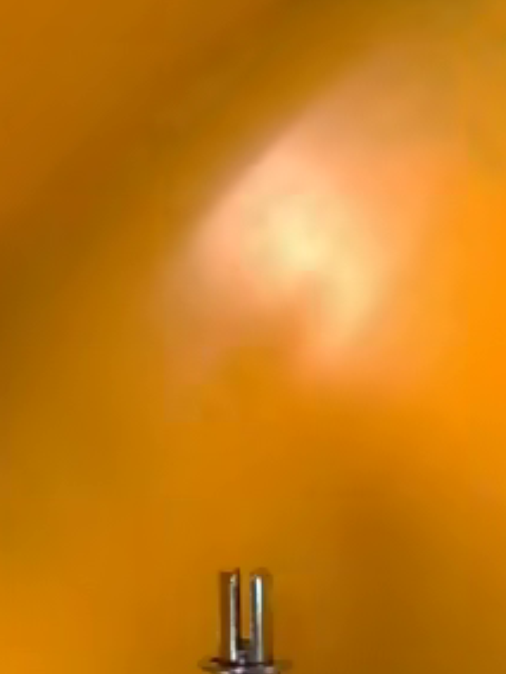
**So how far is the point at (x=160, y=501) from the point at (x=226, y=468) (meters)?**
0.009 m

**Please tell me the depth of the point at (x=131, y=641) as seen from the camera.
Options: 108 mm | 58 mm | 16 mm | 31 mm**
108 mm

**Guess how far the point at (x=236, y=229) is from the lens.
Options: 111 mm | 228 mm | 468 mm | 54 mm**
111 mm

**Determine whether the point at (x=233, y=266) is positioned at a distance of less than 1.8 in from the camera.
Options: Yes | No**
No

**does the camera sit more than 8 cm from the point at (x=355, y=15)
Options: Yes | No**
Yes

